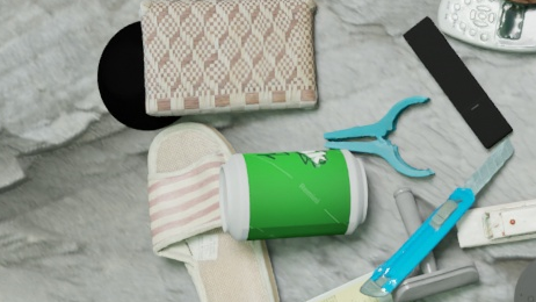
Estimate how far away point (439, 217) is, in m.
1.06
